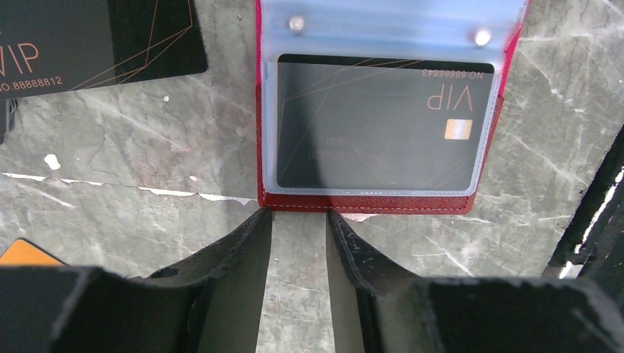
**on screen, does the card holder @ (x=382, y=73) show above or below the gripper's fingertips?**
Above.

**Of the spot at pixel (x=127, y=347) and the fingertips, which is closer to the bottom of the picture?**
The spot at pixel (x=127, y=347).

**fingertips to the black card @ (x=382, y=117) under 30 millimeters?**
No.

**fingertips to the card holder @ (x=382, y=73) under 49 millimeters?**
No.

